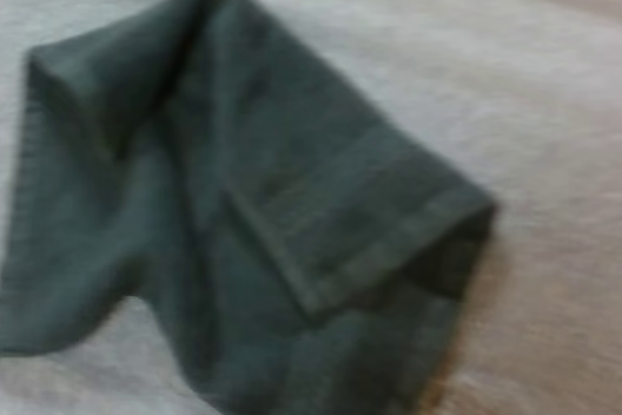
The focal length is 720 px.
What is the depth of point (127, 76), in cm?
40.3
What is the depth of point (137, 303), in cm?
40.1
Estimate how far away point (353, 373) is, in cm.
38.1
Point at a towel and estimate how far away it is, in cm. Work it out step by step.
Position in the image: (209, 175)
Edge pixels: (21, 138), (464, 288)
Apparent size = sqrt((464 - 21)**2 + (288 - 138)**2) = 468 px
Real size ~ 26.3 cm
Distance = focal length * real size / apparent size = 720 * 26.3 / 468 = 40.5 cm
